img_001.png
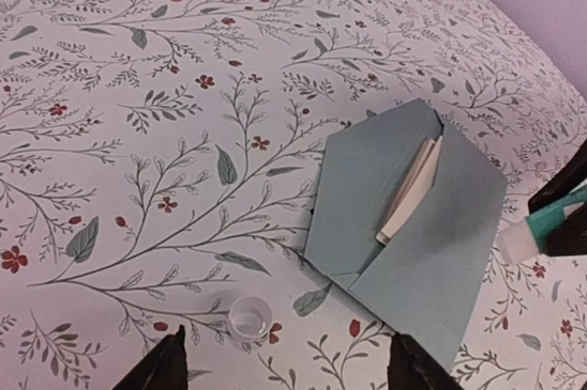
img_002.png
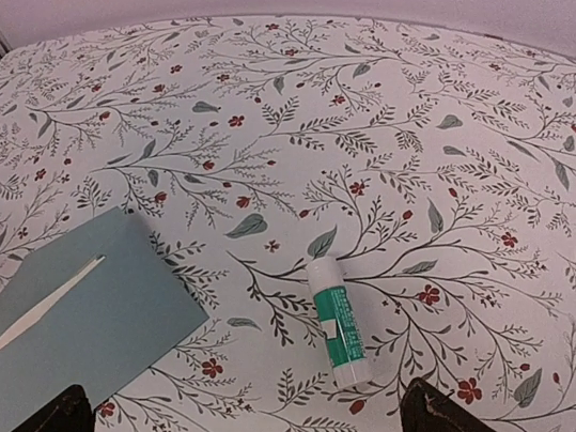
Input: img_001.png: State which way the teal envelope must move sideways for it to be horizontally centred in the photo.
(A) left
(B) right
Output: (A)
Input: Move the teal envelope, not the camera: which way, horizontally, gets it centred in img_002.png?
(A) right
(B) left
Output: (A)
